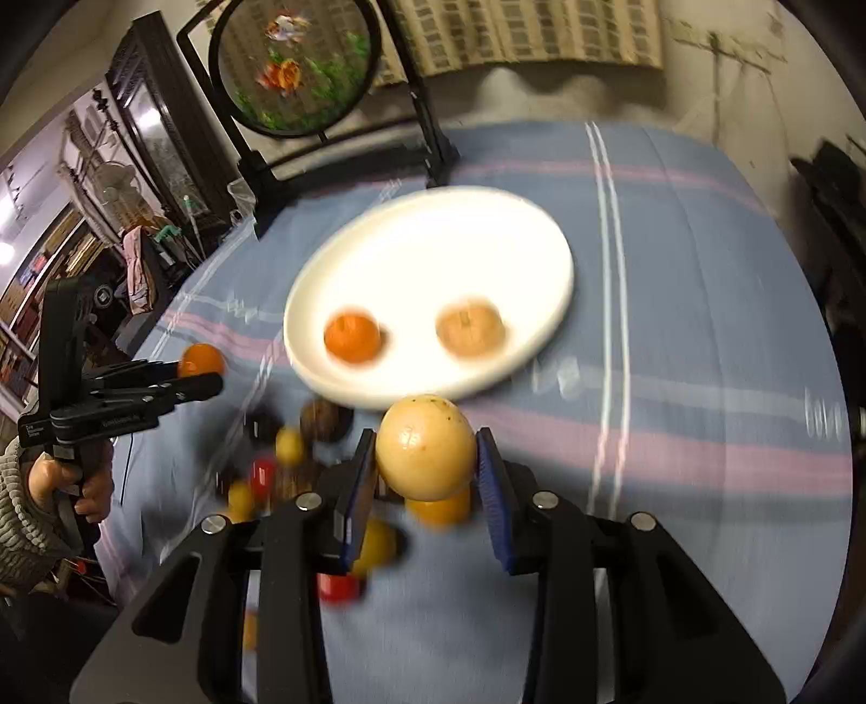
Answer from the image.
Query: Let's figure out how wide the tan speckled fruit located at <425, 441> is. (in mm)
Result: 33
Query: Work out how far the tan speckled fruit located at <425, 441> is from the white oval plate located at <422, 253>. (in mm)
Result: 261
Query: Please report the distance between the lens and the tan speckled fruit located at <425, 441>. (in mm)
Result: 101
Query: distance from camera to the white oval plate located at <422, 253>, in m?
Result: 0.328
